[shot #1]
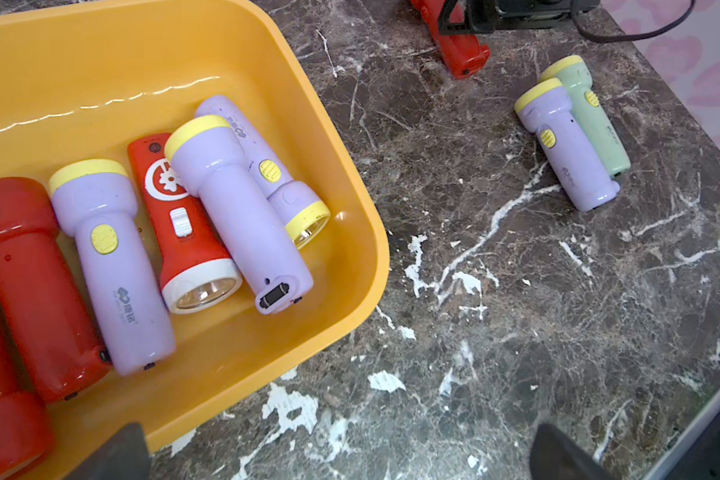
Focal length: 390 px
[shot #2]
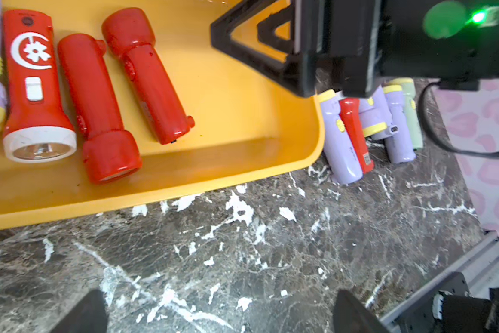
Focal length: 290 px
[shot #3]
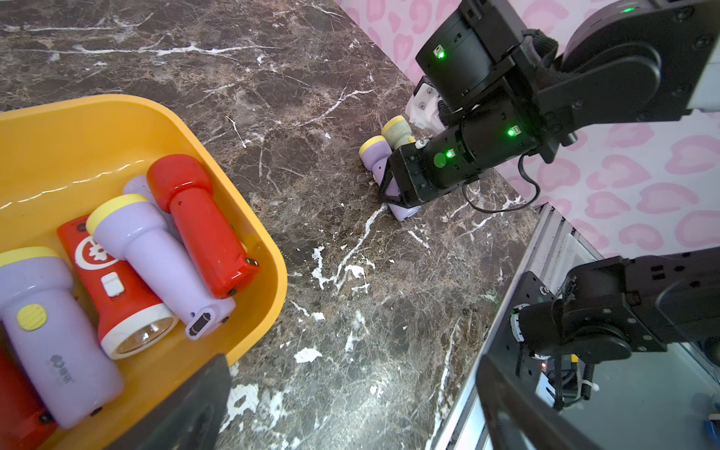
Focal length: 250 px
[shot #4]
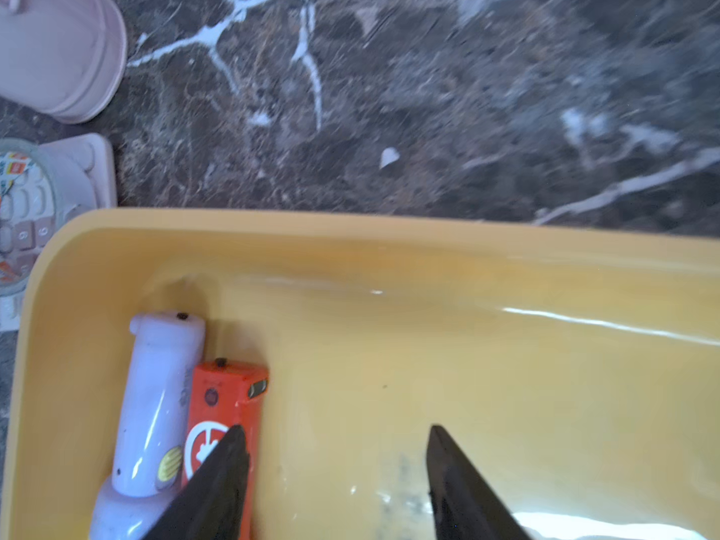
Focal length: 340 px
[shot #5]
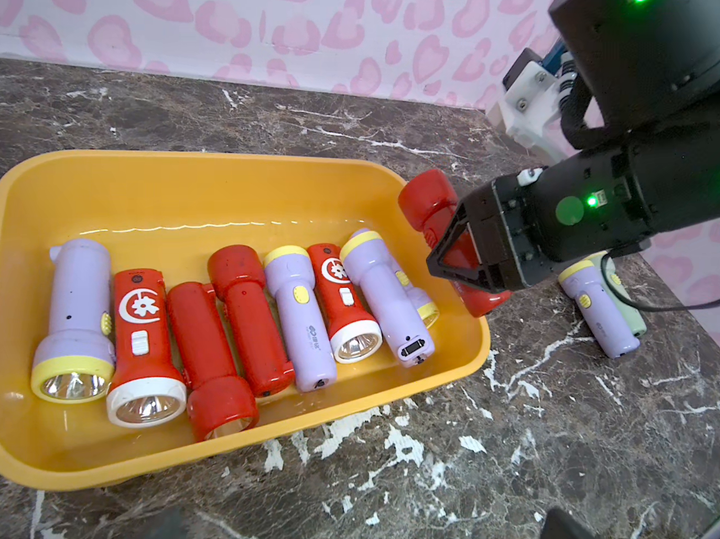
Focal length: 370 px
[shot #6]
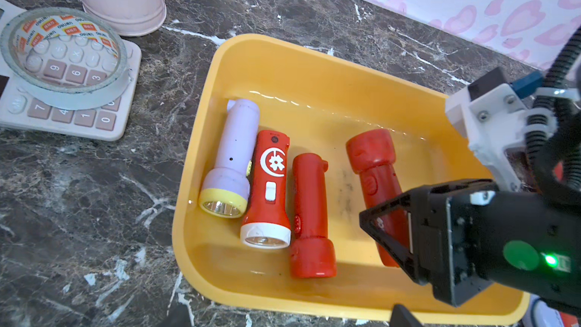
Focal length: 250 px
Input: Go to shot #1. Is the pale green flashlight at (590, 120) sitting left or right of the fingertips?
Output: Right.
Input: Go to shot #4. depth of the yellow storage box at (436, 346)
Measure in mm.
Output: 166mm.
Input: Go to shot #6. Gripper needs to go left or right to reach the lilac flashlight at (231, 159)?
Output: Left.
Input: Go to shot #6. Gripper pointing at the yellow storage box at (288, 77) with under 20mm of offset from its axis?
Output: No.
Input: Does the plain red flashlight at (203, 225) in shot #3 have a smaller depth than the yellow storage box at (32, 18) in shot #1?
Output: Yes.
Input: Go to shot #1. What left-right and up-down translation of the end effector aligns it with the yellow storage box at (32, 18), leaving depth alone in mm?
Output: Left: 184mm and up: 83mm.
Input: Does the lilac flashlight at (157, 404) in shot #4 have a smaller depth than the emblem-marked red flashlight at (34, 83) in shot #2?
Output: Yes.
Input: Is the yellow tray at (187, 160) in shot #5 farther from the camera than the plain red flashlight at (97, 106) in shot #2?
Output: Yes.
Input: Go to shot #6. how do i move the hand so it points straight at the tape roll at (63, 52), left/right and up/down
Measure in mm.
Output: Left: 228mm and up: 74mm.
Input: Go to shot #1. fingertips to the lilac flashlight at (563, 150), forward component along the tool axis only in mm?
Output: 290mm.
